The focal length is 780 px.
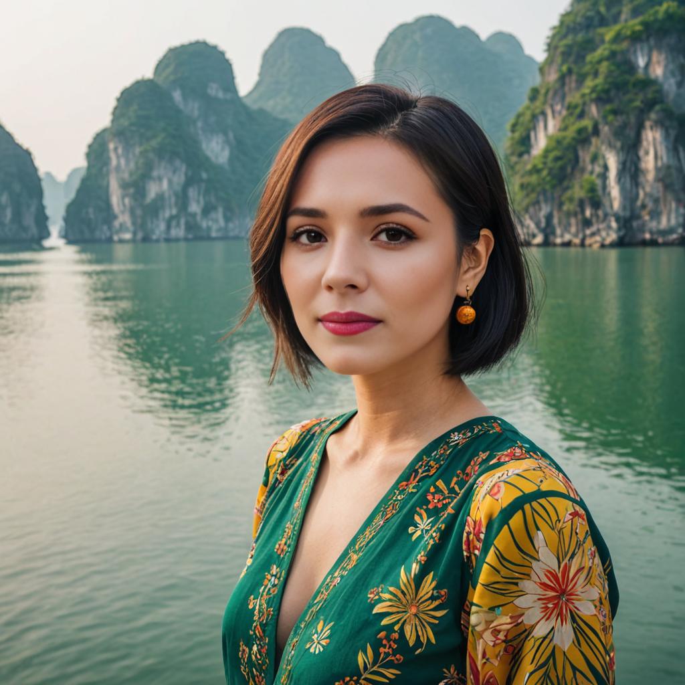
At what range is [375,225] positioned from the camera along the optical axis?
3.72 feet

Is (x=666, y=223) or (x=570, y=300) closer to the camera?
(x=570, y=300)

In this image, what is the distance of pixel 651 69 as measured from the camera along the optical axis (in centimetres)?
4116

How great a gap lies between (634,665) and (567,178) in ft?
146

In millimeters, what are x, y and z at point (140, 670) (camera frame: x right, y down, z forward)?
(-1121, 1818, 4348)

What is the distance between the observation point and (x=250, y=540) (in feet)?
20.2

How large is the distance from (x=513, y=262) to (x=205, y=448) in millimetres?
7788

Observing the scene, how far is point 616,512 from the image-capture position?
638 centimetres

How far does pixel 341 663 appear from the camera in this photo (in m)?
1.03

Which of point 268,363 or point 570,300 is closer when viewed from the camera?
point 268,363

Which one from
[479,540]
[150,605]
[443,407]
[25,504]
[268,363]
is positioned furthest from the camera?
[268,363]

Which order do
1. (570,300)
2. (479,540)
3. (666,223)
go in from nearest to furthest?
(479,540)
(570,300)
(666,223)

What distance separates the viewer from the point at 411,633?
39.5 inches

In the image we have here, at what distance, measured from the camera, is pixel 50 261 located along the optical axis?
154 feet

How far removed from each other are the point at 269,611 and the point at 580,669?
50 cm

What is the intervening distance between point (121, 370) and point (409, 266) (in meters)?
12.7

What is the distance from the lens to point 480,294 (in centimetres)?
131

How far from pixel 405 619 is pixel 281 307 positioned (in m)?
0.64

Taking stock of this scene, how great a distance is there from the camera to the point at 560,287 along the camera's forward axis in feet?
70.8

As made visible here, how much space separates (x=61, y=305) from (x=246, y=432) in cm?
1525

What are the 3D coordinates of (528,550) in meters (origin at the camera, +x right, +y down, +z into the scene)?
(0.22, 0.24, 0.91)

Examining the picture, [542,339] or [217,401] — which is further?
[542,339]

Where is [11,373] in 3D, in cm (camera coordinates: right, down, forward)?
(-564, 53, 1337)
